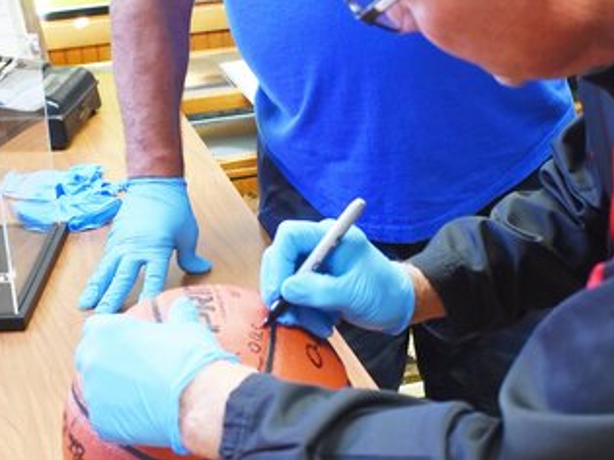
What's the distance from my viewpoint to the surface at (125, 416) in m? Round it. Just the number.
1.3
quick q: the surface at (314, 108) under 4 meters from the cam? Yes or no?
Yes
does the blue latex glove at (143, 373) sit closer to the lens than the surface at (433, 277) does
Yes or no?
Yes
